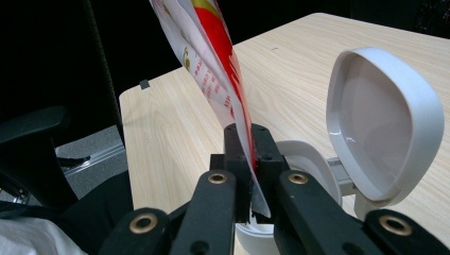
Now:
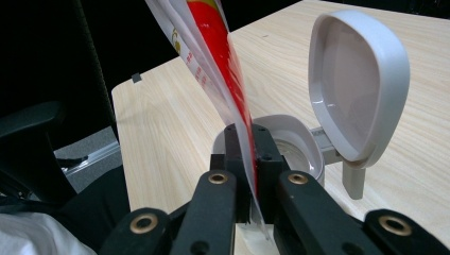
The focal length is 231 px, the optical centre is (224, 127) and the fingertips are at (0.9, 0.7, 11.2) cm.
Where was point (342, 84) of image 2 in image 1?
[363, 118]
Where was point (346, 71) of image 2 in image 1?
[368, 106]
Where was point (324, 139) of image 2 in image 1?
[340, 171]
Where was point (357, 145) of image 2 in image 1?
[378, 182]
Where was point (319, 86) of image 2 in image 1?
[337, 116]
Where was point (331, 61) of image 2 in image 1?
[352, 92]
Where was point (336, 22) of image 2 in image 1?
[360, 59]
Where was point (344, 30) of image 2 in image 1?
[368, 66]
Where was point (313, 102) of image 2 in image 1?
[330, 132]
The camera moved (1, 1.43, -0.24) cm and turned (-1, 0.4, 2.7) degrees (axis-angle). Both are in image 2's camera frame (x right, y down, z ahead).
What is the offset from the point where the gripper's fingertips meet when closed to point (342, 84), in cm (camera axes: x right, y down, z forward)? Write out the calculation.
Same point in image 1: (363, 118)
Lens distortion: small
Without the rotation = (363, 118) rotated by (1, -0.4, -2.7) degrees = (360, 108)
Disparity in y = 108 - 84 = 24 px
Pixels from centre = 108 - 127 = -19 px
Depth = (focal length · move down - pixels from centre · move ahead) / disparity = (231 · 1.43 - (-19) · (-0.24)) / 24 = (330.33 - 4.56) / 24 = 325.77 / 24 = 13.6 cm
Right of the camera = (x - centre x) · depth / focal length = (342 - 224) · 13.6 / 231 = 6.9 cm
Down from the camera = (y - centre y) · depth / focal length = (84 - 127) · 13.6 / 231 = -2.5 cm
Offset = (right, down, depth) - fingertips = (6.9, -2.5, 13.6) - (0.9, 0.7, 11.2) = (6.0, -3.2, 2.4) cm
Is that point where the fingertips would close? no
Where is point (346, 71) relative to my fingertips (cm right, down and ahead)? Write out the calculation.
Same point in image 1: (368, 106)
Lens distortion: small
Without the rotation = (368, 106) rotated by (1, -0.4, -2.7) degrees = (365, 95)
Disparity in y = 95 - 71 = 24 px
Pixels from centre = 95 - 127 = -32 px
Depth = (focal length · move down - pixels from centre · move ahead) / disparity = (231 · 1.43 - (-32) · (-0.24)) / 24 = (330.33 - 7.68) / 24 = 322.65 / 24 = 13.4 cm
Right of the camera = (x - centre x) · depth / focal length = (346 - 224) · 13.4 / 231 = 7.1 cm
Down from the camera = (y - centre y) · depth / focal length = (71 - 127) · 13.4 / 231 = -3.2 cm
Offset = (right, down, depth) - fingertips = (7.1, -3.2, 13.4) - (0.9, 0.7, 11.2) = (6.2, -3.9, 2.2) cm
Is that point where the fingertips would close? no
